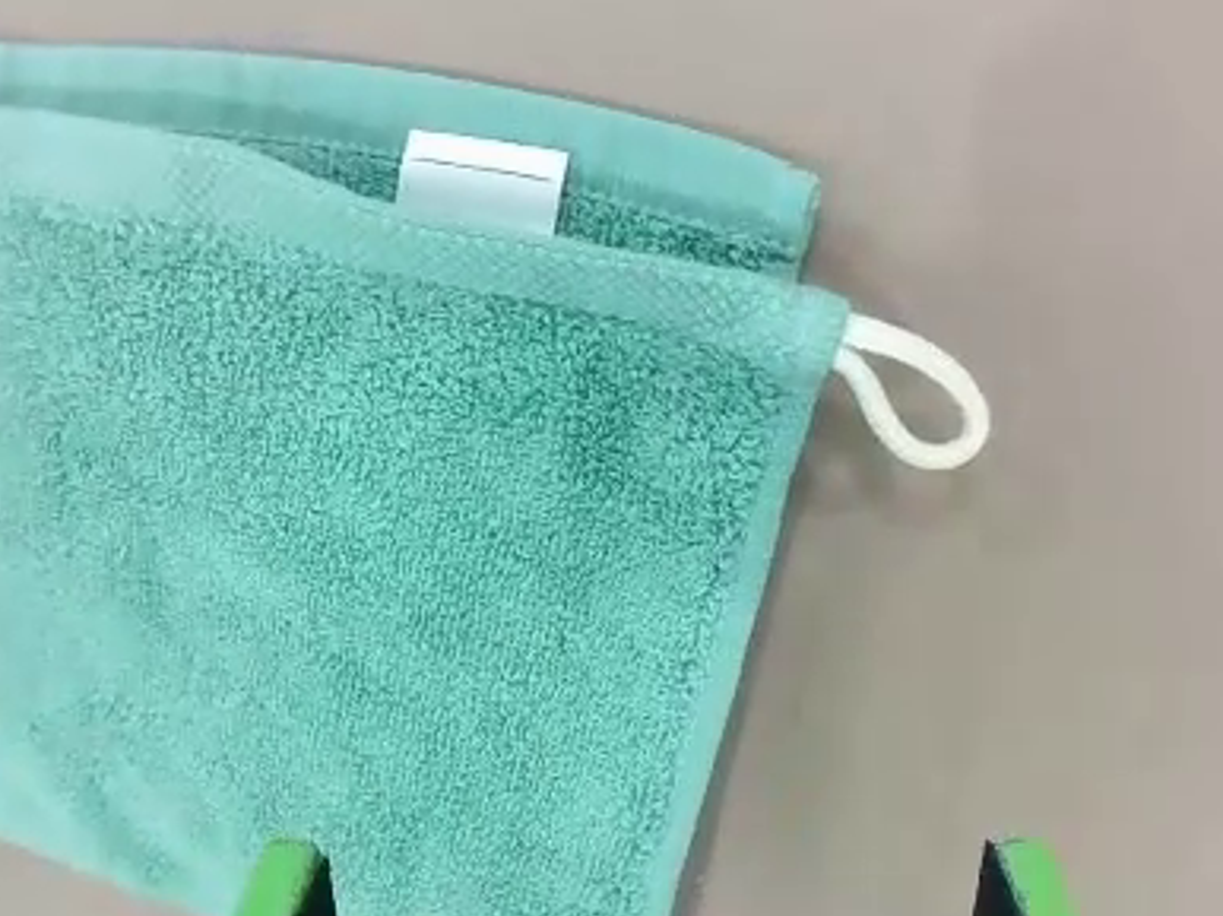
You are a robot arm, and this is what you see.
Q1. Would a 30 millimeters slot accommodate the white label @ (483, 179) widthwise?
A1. Yes

